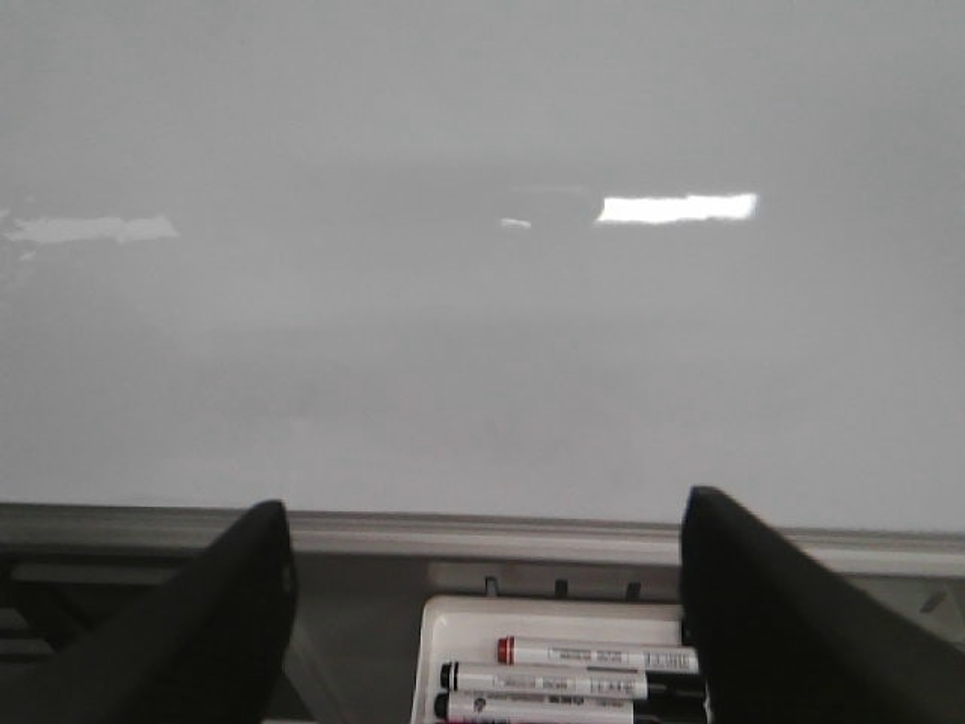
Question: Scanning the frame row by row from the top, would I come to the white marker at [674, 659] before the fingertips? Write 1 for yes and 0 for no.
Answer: 0

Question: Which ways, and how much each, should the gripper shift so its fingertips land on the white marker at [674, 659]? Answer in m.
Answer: right by 0.105, down by 0.235, forward by 0.223

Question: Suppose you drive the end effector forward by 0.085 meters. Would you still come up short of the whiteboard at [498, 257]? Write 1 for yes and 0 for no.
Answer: 1

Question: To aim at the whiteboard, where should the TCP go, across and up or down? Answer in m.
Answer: right by 0.006, up by 0.004

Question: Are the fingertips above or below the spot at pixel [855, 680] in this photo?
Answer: above

